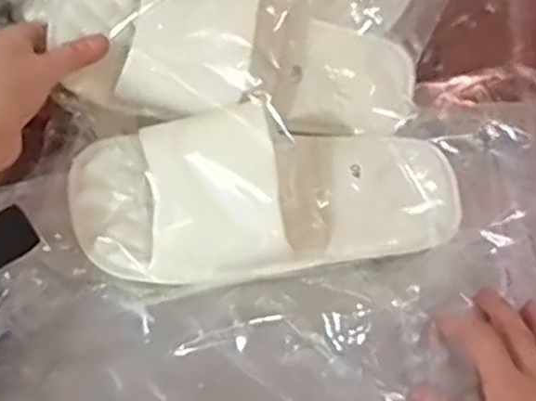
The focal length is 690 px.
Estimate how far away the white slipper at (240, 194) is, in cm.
46.9
